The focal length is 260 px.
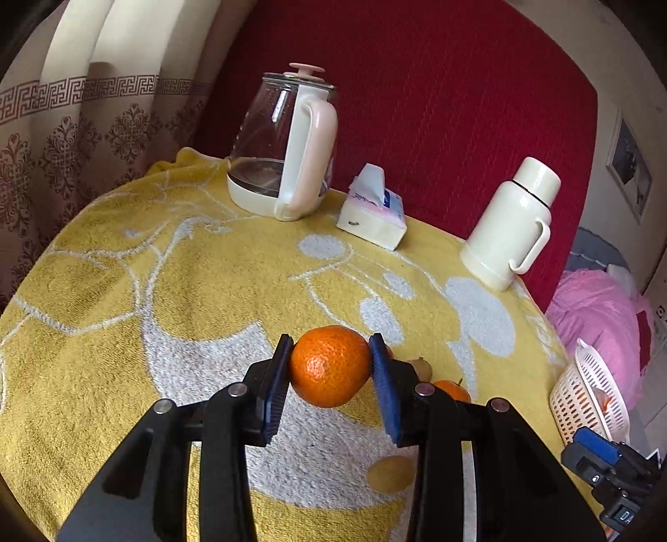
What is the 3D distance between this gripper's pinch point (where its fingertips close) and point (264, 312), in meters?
0.09

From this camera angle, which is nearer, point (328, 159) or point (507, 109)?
point (328, 159)

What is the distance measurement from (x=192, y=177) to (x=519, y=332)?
534 mm

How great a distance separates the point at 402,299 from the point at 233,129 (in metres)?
0.85

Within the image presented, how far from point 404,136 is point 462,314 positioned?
2.329 ft

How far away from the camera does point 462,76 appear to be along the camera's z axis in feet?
2.14

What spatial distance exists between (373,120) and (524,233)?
635 millimetres

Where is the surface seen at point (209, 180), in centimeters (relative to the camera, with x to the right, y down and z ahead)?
(-18.3, -14.2, 33.7)

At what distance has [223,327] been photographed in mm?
176

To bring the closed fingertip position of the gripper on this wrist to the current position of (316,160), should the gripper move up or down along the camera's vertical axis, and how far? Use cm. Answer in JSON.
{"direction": "up", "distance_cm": 14.9}

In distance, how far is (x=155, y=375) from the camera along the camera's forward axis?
0.413 feet

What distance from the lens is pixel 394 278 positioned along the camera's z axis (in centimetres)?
29.3

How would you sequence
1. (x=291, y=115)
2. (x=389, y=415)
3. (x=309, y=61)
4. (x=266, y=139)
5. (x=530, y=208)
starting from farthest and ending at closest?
(x=309, y=61) > (x=530, y=208) > (x=266, y=139) > (x=291, y=115) > (x=389, y=415)

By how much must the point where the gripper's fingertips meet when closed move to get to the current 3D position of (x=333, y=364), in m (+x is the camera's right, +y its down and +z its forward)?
(0.001, 0.002, -0.029)

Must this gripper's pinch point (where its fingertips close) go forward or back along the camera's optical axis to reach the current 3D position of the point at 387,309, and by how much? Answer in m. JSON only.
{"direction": "forward", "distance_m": 0.120}

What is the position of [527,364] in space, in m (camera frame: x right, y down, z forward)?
(0.266, 0.121, 0.255)

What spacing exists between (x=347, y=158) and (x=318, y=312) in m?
0.71

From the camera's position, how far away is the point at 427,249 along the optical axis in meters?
0.41

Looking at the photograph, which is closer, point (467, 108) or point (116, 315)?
point (116, 315)

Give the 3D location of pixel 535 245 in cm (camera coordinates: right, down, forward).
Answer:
(32.5, -4.7, 31.1)

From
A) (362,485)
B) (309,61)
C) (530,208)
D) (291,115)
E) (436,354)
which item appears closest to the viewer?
(362,485)

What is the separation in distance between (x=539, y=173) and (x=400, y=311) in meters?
0.35

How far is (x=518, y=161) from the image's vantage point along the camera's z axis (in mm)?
764

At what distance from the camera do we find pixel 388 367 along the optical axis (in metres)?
0.09

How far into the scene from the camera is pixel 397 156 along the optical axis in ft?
2.59

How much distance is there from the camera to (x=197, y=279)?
19.7 cm

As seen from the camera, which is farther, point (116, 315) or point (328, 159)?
point (328, 159)
